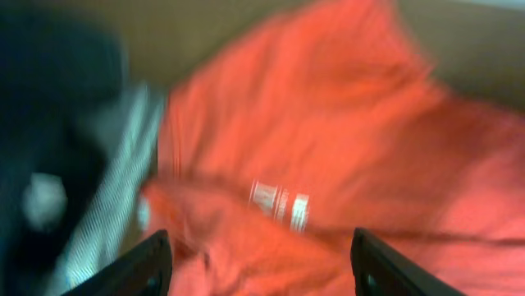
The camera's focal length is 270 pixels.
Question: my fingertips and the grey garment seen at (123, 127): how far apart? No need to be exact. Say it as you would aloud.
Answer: nineteen centimetres

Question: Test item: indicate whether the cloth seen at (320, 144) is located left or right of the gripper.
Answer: right

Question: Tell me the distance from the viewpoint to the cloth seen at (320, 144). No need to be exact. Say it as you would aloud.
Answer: thirty-two centimetres

